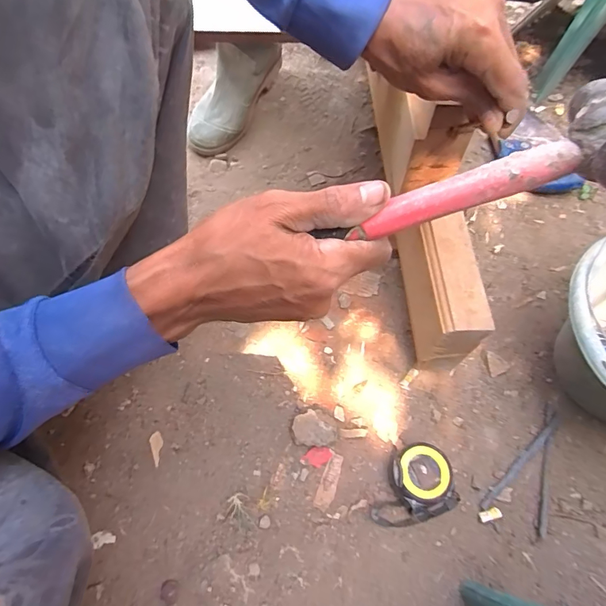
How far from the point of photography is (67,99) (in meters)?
0.271

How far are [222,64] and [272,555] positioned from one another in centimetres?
72.0

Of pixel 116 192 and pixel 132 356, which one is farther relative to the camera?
pixel 116 192

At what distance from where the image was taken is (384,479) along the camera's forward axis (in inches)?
20.37

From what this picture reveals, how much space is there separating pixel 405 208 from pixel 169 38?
21.6cm

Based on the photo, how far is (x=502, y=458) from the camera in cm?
52.4

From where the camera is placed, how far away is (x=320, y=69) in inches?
34.65

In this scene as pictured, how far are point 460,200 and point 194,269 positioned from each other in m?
0.155

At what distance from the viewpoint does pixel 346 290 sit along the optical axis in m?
0.645

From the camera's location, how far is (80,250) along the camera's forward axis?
330mm

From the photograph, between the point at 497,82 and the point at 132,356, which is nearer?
the point at 132,356

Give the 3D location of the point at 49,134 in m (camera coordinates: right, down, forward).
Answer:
(-0.172, -0.114, 0.284)

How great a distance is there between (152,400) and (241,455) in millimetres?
141

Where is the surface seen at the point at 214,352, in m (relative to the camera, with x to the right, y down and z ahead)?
(-0.125, 0.070, 0.593)

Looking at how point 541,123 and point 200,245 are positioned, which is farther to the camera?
point 541,123

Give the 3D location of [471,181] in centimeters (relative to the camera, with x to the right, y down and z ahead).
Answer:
(8.9, -6.4, 22.1)

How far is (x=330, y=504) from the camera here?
505 millimetres

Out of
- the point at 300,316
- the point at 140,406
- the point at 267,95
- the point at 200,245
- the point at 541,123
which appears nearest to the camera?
the point at 200,245

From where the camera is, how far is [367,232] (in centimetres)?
25.2

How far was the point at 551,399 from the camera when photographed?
558 mm

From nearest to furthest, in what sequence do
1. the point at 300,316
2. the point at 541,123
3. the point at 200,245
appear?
the point at 200,245
the point at 300,316
the point at 541,123

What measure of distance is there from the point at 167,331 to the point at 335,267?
11.3 centimetres

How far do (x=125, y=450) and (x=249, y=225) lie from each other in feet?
1.356
